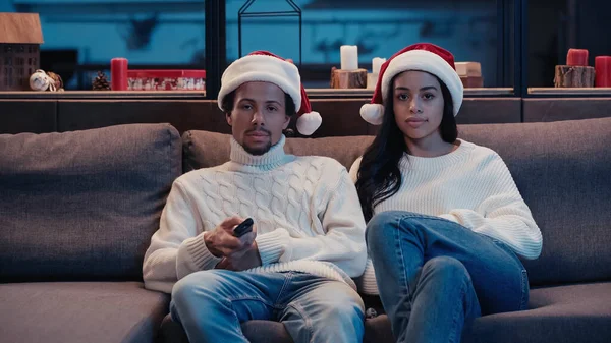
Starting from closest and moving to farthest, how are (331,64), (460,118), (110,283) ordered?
(110,283)
(460,118)
(331,64)

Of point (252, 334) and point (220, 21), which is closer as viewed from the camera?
point (252, 334)

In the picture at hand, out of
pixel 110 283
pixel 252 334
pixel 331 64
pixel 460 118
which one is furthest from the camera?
pixel 331 64

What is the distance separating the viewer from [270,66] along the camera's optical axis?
8.20 feet

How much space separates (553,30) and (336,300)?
3.00 meters

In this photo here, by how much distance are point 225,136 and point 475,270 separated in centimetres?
99

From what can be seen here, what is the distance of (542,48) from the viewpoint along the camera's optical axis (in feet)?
15.0

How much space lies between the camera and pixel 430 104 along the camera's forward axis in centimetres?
251

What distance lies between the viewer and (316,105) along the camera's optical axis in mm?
2889

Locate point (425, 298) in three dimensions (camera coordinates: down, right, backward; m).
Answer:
(0.27, 0.25, -1.85)

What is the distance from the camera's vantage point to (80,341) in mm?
1869

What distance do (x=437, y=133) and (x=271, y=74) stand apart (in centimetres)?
51

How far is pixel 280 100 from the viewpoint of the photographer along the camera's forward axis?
250 cm

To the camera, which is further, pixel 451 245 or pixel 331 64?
pixel 331 64

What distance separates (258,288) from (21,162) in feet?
2.84

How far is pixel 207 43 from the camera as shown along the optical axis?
115 inches

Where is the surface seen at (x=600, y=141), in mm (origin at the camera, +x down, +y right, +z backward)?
(-86, 859, -2578)

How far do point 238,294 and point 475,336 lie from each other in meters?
0.55

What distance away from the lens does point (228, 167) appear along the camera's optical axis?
251cm

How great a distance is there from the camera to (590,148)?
2.57 meters

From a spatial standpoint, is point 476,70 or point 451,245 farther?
point 476,70

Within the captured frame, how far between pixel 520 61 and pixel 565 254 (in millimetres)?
755

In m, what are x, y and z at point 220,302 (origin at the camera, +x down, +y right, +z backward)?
(0.30, -0.19, -1.99)
